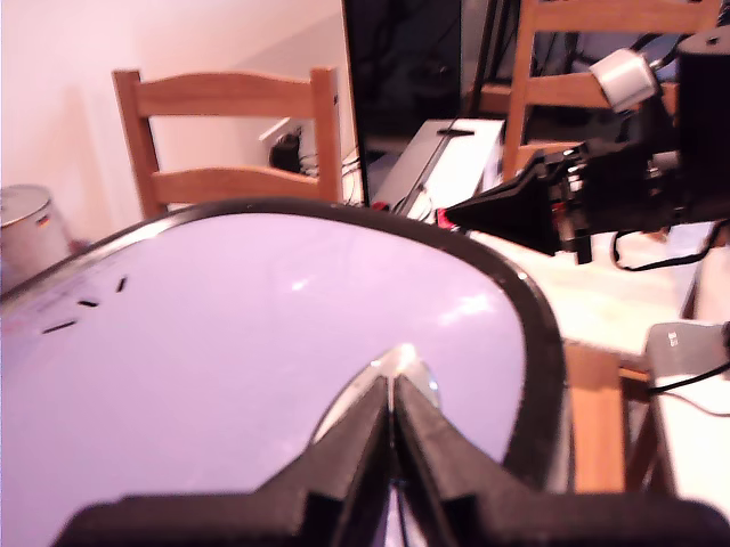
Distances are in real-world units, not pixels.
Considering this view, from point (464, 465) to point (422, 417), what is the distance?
0.77 inches

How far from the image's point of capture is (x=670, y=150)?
0.345m

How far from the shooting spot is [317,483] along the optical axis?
81 millimetres

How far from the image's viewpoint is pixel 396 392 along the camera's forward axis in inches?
4.75

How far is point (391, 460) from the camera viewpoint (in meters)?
0.118

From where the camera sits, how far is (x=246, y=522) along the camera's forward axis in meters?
0.054

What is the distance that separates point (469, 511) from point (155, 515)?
0.035 m

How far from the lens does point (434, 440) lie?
95 mm

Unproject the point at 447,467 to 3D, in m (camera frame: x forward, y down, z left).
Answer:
(0.085, 0.032, -0.013)

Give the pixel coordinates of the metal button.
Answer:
(399, 366)

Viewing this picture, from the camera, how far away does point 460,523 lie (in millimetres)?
64

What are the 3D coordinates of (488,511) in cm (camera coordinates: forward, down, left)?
(5.5, 2.5, -1.3)

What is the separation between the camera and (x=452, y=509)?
6.8 centimetres

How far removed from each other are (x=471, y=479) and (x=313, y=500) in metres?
0.032
